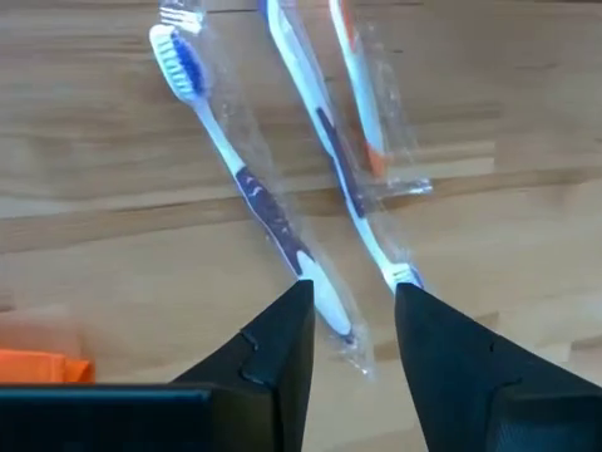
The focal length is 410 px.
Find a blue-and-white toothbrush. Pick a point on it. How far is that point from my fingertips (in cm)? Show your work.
Where the fingertips would meet: at (353, 300), depth ≈ 11.0 cm
Blue-and-white toothbrush: at (176, 55), depth ≈ 15.5 cm
Forward = object depth - fingertip depth = 15.5 - 11.0 = 4.5 cm
Right of the fingertips ≈ -6.4 cm
Down from the fingertips ≈ -8.6 cm
Total distance = √(forward² + right² + down²) = √(4.5² + (-6.4)² + (-8.6)²) = 11.6 cm
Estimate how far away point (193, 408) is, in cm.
3.5
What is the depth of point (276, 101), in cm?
18.5
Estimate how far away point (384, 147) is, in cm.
20.7
